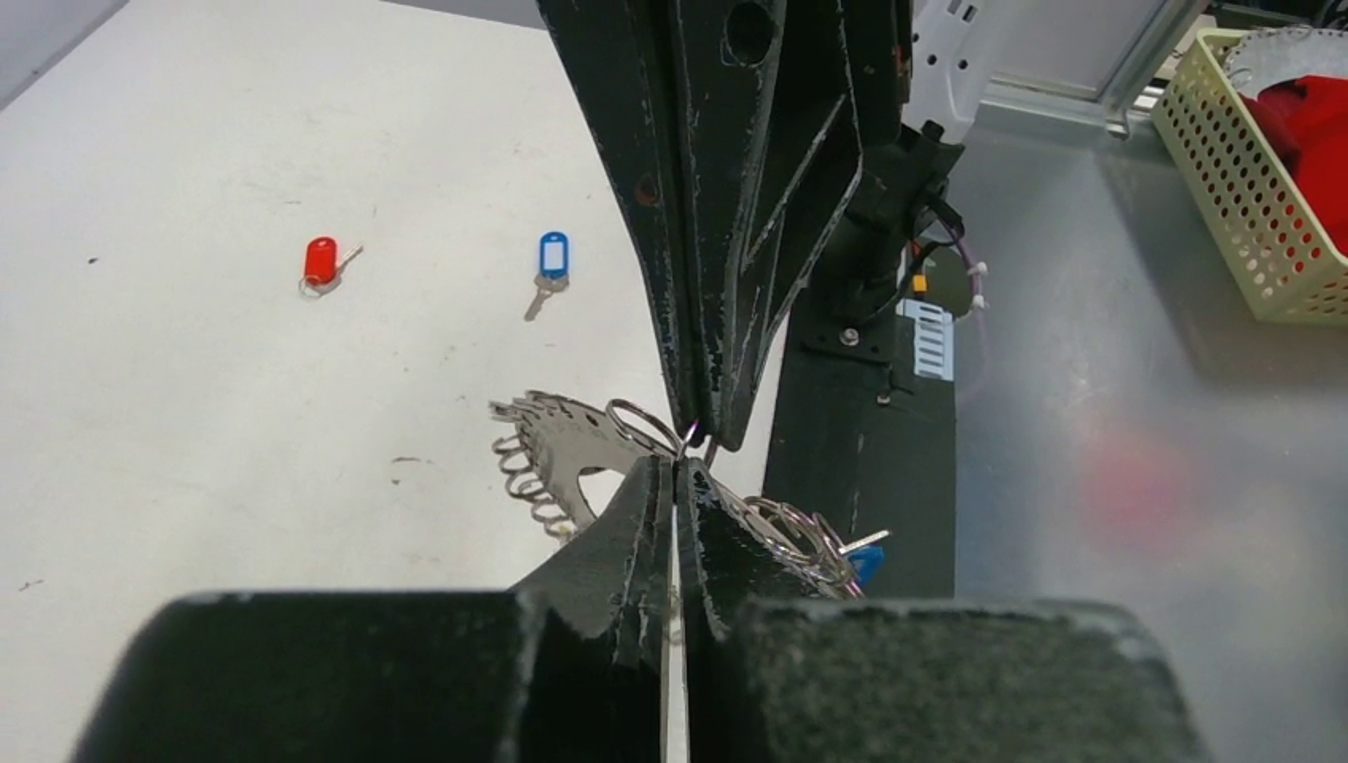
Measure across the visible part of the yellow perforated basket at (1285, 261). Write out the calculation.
Physical size ≈ 7.5 cm
Opposite edges: (1202, 212), (1286, 172)
Apparent size = √((1286 − 1202)² + (212 − 172)²) = 93 px
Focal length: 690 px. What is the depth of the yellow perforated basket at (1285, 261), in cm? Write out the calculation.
Distance from the camera = focal length × physical size ÷ apparent size = 690 × 7.5 ÷ 93 = 55.6 cm
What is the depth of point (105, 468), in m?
0.426
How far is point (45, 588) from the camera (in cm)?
38.8
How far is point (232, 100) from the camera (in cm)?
61.0
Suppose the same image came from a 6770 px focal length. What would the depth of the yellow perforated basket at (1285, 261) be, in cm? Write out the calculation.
Distance from the camera = focal length × physical size ÷ apparent size = 6770 × 7.5 ÷ 93 = 546.0 cm
